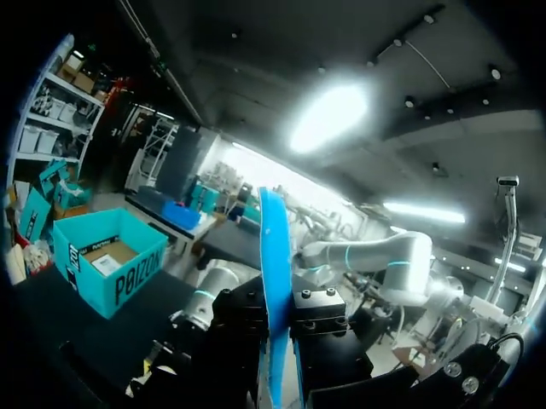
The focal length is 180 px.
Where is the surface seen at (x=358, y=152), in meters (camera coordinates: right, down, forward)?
(1.700, -1.216, 3.420)

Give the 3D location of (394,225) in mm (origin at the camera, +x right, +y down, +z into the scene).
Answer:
(3822, 497, 5048)

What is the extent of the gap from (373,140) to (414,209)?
184.9 centimetres

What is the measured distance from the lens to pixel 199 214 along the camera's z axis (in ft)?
4.832

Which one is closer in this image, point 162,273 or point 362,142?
point 162,273

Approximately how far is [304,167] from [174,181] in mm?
4050

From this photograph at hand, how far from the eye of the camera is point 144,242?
61.1 centimetres

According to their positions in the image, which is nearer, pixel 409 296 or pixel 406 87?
pixel 409 296

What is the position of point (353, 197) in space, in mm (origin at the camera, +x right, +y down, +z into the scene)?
(2262, -392, 5099)

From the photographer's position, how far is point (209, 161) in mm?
5185

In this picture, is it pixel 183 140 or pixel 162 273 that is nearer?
pixel 162 273

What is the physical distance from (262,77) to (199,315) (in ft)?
10.916

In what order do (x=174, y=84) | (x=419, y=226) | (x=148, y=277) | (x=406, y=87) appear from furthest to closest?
1. (x=419, y=226)
2. (x=174, y=84)
3. (x=406, y=87)
4. (x=148, y=277)

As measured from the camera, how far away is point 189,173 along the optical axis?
1.625 metres

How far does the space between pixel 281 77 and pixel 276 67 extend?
0.229 metres

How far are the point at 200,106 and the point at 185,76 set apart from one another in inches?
52.45

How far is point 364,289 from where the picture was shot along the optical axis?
1908 millimetres

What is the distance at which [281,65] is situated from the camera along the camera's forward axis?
2.057m

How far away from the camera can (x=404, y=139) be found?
1.958m

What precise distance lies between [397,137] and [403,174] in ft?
4.852

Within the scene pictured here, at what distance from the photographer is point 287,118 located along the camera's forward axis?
3484 mm

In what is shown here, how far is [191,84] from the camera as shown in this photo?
330.1 cm

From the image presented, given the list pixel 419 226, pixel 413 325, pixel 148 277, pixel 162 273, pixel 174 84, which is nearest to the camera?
pixel 148 277
